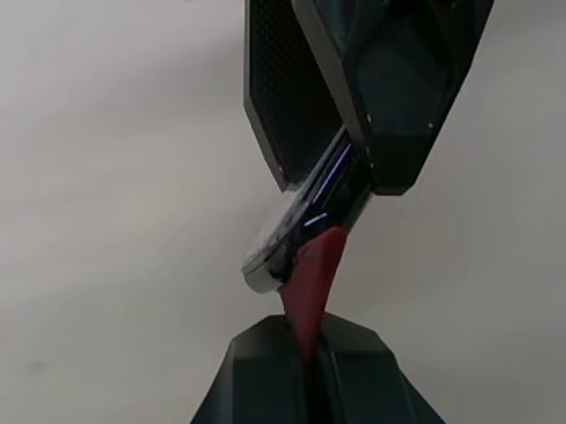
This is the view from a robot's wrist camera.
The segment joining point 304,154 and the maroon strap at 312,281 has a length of 4.1 cm.
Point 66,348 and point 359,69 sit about 14.5 cm from each other.
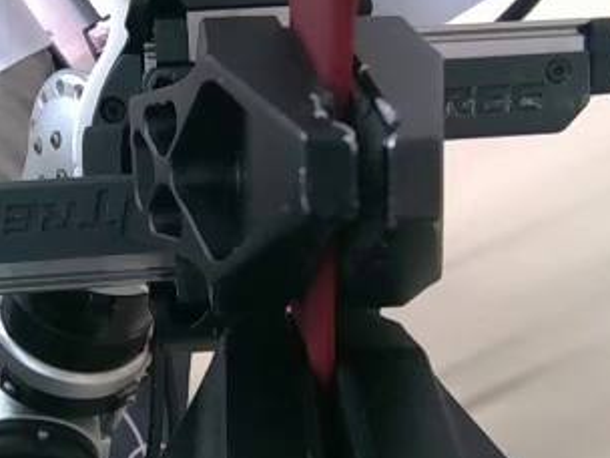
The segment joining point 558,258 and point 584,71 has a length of 24.1 cm.
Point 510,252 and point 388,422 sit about 31.5 cm from each other.
